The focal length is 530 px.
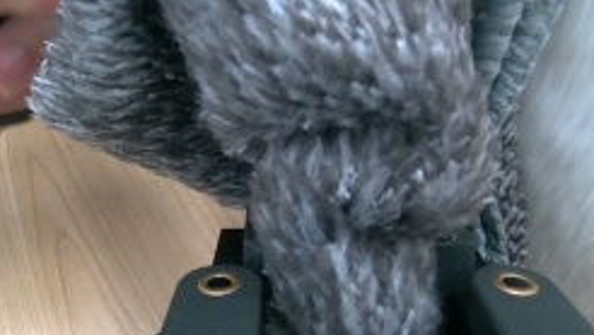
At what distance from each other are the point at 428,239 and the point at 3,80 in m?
0.113

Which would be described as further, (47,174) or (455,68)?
(47,174)

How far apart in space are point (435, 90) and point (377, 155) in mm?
11

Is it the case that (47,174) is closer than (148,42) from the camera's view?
No

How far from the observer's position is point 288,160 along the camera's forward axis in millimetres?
73

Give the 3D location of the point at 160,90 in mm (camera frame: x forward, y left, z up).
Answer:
(84, 22, 12)

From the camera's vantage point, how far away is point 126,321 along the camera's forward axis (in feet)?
0.626

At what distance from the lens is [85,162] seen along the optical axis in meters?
0.236

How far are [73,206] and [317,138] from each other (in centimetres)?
18.1

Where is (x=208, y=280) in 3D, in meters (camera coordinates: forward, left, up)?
(0.076, 0.013, -0.016)

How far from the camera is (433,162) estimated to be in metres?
0.072

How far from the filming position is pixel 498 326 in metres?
0.065

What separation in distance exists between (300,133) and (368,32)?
1.7 centimetres

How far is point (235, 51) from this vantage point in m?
0.068

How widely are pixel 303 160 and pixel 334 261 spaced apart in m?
0.014

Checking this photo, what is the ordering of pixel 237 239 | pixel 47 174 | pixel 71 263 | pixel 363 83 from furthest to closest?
pixel 47 174
pixel 71 263
pixel 237 239
pixel 363 83

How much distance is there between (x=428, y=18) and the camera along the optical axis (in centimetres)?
6.8

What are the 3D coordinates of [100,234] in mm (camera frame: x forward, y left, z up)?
(213, 80, -28)

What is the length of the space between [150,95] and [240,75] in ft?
0.072

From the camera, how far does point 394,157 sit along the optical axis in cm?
7.1

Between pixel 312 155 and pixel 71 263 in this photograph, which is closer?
pixel 312 155

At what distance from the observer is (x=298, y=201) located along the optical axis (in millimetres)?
72

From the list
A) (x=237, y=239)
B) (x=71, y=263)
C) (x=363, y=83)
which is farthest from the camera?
(x=71, y=263)
